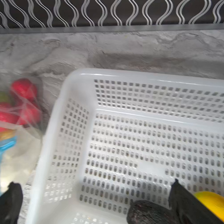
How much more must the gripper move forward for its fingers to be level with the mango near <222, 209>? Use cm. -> 7 cm.
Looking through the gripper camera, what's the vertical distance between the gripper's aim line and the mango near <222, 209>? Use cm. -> Down by 14 cm.
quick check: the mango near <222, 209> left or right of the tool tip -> Right.
